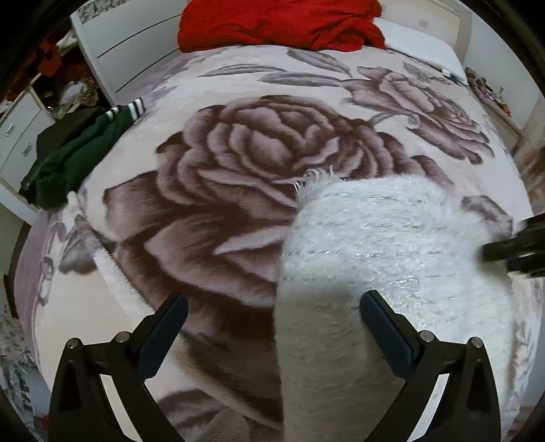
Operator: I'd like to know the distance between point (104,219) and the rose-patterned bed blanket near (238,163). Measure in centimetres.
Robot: 22cm
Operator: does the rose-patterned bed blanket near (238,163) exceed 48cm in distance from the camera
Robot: Nope
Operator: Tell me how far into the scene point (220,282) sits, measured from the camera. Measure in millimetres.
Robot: 198mm
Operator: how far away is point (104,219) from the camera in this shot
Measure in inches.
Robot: 9in
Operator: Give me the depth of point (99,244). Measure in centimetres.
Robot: 21cm
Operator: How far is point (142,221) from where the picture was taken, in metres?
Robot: 0.23m
